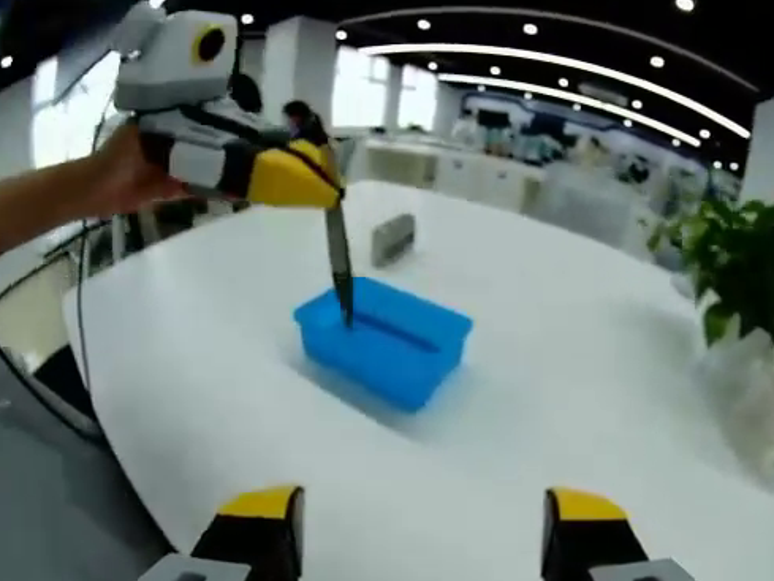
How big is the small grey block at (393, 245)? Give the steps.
Actual size ≈ 8.2 cm
Endpoints: (393, 217), (393, 262)
Size in pixels = 262 − 217 = 45 px
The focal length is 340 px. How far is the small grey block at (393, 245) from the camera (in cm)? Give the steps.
Depth = focal length × actual size / size in pixels = 340 × 8.2 / 45 = 62.0 cm
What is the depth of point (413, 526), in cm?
22.6
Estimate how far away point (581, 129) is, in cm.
415.3
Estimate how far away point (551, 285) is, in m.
0.611
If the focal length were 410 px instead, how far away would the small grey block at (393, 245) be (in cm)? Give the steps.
Depth = focal length × actual size / size in pixels = 410 × 8.2 / 45 = 74.7 cm
